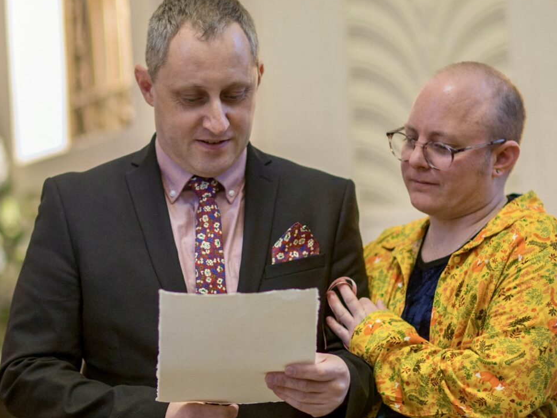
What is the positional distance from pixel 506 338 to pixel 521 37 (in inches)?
95.3

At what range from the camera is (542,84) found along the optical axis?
178 inches

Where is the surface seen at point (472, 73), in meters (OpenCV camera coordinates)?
(0.40, -0.28, 2.61)

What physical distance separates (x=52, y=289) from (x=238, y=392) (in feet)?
1.70

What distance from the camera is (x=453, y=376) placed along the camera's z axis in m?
2.30

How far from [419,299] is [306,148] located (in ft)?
6.06

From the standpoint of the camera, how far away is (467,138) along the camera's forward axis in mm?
2558

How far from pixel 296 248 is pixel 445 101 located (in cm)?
43

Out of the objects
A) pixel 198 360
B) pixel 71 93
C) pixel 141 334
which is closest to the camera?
pixel 198 360

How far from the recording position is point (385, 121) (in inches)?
179

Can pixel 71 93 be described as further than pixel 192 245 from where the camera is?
Yes

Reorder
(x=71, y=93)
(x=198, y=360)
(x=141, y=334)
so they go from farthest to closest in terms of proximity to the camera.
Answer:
(x=71, y=93) → (x=141, y=334) → (x=198, y=360)

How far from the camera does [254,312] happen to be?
211cm

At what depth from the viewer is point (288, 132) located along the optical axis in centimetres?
436

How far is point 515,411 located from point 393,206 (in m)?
2.25

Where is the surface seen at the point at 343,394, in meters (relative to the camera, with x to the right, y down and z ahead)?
(0.12, 0.35, 2.34)

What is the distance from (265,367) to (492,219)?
654 mm

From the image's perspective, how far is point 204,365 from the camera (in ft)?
6.97

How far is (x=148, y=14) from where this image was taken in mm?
4733

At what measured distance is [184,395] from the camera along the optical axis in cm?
217

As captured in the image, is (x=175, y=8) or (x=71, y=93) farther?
(x=71, y=93)

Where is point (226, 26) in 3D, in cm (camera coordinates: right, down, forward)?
(-11, -37, 254)

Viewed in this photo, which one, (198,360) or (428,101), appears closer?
(198,360)
